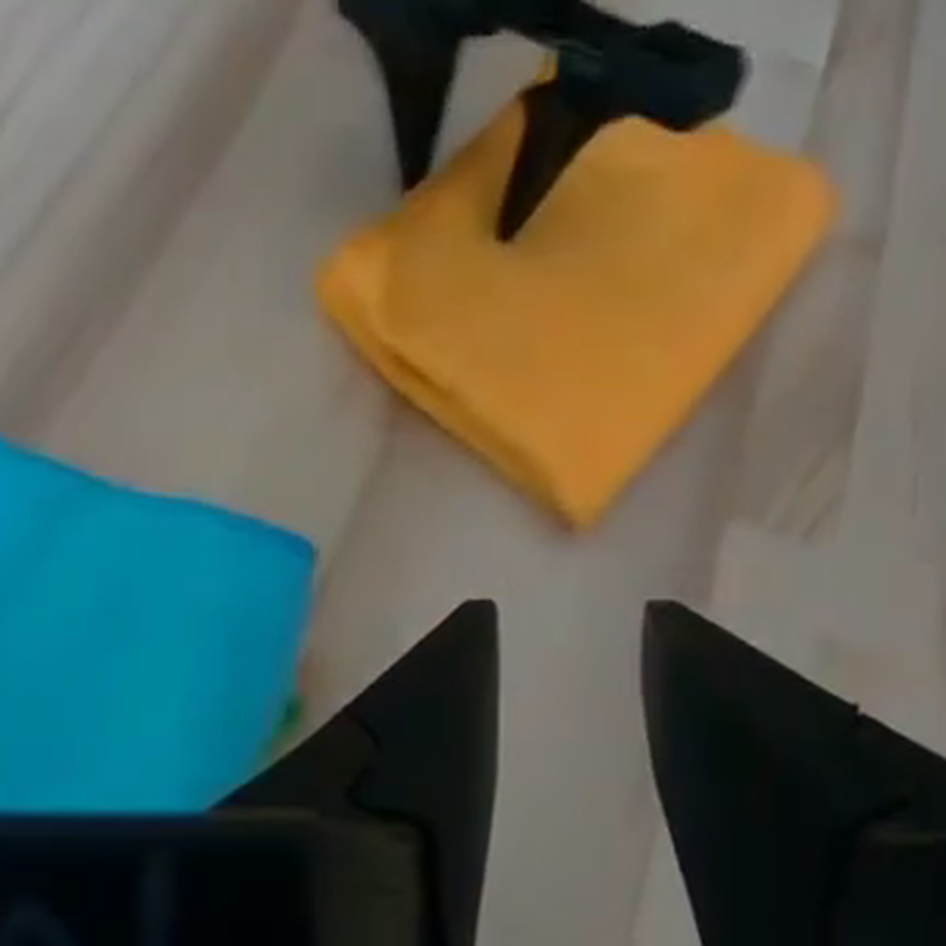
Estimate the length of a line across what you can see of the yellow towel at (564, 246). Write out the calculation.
True size: about 14.4 cm
Endpoints: (454, 159), (722, 371)
Apparent size = sqrt((722 - 454)^2 + (371 - 159)^2) = 342 px
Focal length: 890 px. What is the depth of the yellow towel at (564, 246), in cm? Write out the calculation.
Depth = focal length * true size / apparent size = 890 * 14.4 / 342 = 37.5 cm
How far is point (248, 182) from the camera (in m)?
0.378
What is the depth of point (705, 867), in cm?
8.3
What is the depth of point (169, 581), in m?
0.230
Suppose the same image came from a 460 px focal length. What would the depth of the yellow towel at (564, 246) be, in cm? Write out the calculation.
Depth = focal length * true size / apparent size = 460 * 14.4 / 342 = 19.4 cm
